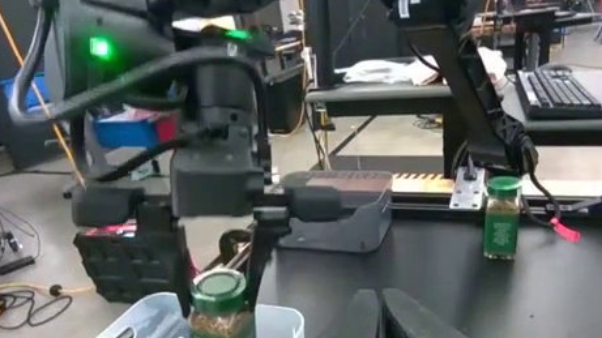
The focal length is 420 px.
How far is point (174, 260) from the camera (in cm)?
31.3
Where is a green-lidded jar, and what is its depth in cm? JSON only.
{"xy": [222, 320], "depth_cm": 33.1}
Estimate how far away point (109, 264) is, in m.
2.026
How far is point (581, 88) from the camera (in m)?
1.013
